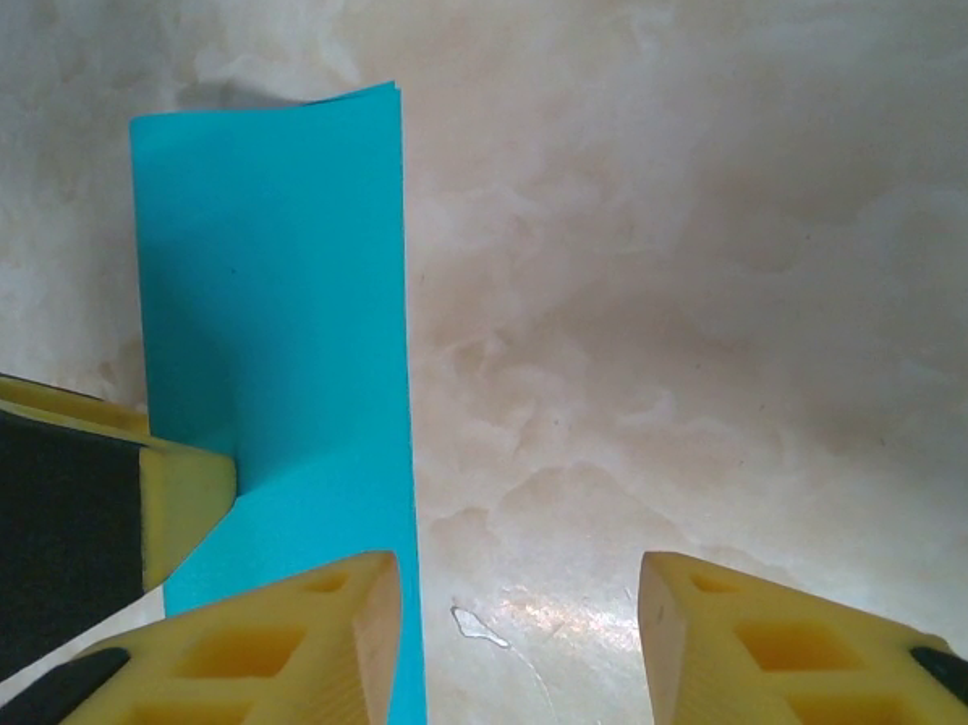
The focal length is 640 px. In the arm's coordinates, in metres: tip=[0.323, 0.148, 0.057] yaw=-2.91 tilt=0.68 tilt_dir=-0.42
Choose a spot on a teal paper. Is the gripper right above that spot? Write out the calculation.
Teal paper: pixel (269, 207)
Spot straight below the gripper: (641, 500)
Gap right in the picture ≈ -0.113 m
Gap up in the picture ≈ 0.070 m
Picture right, in the arm's axes = (cos(yaw), sin(yaw)) = (cos(-2.91), sin(-2.91)) = (-0.973, -0.230)
Picture up, in the arm's axes = (-sin(yaw), cos(yaw)) = (0.230, -0.973)
Move = gap right × picture right + gap up × picture up = -0.113 × (-0.973, -0.230) + 0.070 × (0.230, -0.973) = (0.126, -0.042) m
New position = tip + move = (0.323, 0.148) + (0.126, -0.042) = (0.449, 0.106) m
Distance to move = √(0.126² + (-0.042)²) = 0.133 m
Lined up (within 0.02 m)? 0.133 ≥ 0.02, so no
